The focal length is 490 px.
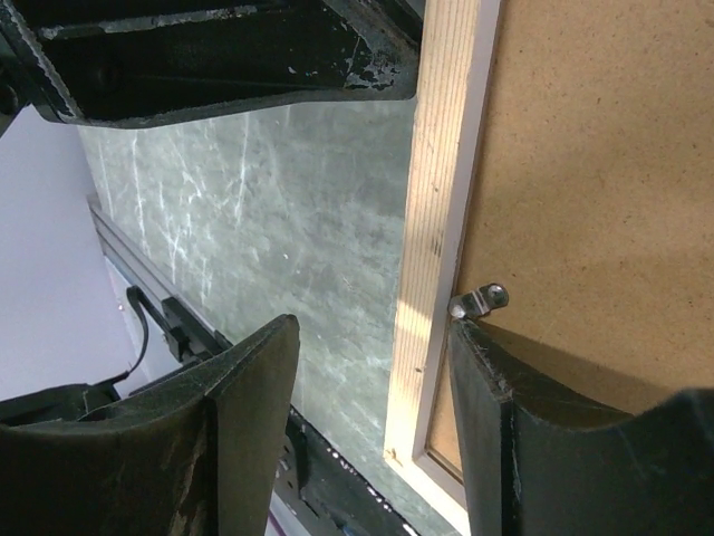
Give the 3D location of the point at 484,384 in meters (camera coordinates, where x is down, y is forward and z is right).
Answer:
(0.022, 0.089, 0.024)

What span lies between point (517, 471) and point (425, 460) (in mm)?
130

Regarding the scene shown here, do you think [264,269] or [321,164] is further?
[264,269]

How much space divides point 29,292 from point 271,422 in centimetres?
55.3

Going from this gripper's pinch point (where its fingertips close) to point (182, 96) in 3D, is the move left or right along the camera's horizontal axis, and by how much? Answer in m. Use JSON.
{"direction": "left", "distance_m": 0.047}

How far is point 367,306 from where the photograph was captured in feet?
0.683

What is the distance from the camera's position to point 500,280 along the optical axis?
0.131 m

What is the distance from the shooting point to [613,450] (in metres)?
0.042

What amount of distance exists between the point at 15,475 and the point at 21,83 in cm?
9.8

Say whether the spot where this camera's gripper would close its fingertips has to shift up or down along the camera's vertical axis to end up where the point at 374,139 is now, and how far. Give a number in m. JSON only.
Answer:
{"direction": "up", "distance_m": 0.063}

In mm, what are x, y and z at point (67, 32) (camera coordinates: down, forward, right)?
(-48, 102, -59)

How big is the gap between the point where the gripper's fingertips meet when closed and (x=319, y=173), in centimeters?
7.8

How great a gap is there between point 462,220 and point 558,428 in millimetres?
84

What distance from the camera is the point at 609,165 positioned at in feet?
0.319

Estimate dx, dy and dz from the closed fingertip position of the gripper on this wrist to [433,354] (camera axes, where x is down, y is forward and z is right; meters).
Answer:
(0.010, 0.007, 0.020)

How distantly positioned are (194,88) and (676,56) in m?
0.104

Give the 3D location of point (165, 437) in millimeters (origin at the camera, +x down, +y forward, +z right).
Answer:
(22, 65, -25)

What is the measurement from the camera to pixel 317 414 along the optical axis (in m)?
0.292

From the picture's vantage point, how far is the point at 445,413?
173 mm

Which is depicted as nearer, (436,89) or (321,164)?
(436,89)

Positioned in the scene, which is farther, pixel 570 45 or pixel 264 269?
pixel 264 269

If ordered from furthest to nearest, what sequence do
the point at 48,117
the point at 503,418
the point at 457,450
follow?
the point at 457,450
the point at 48,117
the point at 503,418

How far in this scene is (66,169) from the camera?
1.709ft

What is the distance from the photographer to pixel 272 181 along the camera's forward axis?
0.757 ft

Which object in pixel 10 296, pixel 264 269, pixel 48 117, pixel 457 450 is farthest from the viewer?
pixel 10 296

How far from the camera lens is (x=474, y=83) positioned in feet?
0.354

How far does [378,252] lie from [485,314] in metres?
0.060
